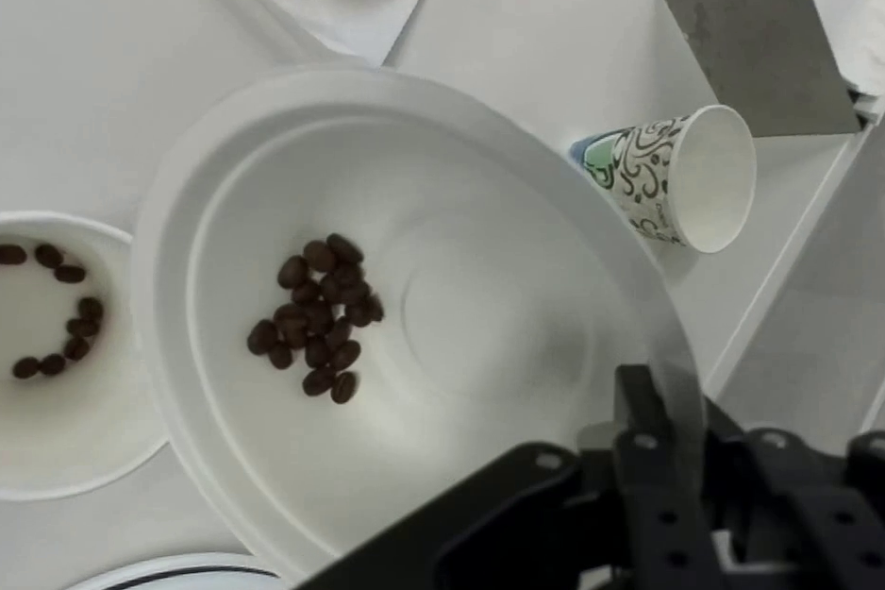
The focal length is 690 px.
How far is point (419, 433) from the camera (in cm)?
22.2
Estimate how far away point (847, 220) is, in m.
0.529
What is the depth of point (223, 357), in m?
0.201
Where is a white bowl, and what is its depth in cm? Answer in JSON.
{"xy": [360, 153], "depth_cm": 16.8}
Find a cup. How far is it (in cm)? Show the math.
Location: (692, 191)
Edges: (654, 121), (686, 246)
Apparent span = sqrt((686 - 654)^2 + (246 - 121)^2) = 129 px
Real span: about 7.9 cm
Depth = focal length * real span / apparent span = 690 * 7.9 / 129 = 42.3 cm
